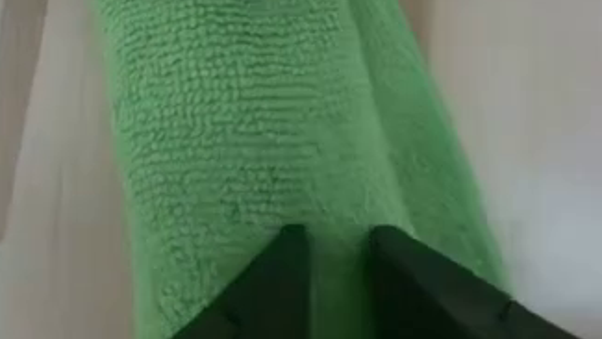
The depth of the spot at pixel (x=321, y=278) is 0.101 m.
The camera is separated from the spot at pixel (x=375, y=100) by 0.115 m.
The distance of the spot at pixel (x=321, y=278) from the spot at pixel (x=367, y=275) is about 0.008 m.
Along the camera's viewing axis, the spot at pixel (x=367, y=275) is 0.102 m out.
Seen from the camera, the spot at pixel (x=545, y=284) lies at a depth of 0.121 m.
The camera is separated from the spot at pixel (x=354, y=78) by 0.111 m.
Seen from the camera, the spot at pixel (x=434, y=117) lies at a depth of 0.118 m.
